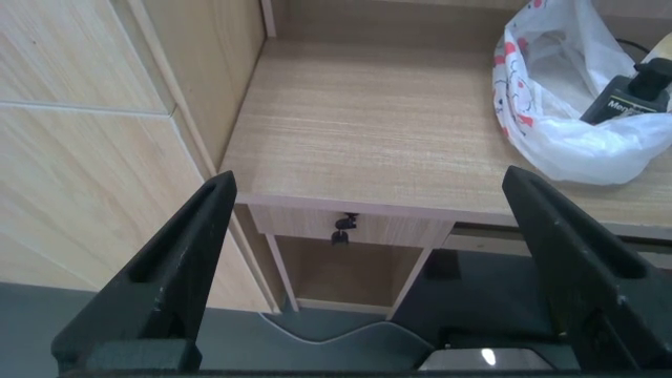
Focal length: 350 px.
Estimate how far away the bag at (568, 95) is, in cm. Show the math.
Real size ≈ 27.6 cm
Edges: (511, 20), (631, 179)
Size in pixels = √((631 − 511)² + (179 − 20)²) = 199 px
Distance from the camera = focal length × real size / size in pixels = 350 × 27.6 / 199 = 48.5 cm
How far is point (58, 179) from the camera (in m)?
0.452
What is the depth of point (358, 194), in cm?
42.0
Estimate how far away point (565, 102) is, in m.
0.516
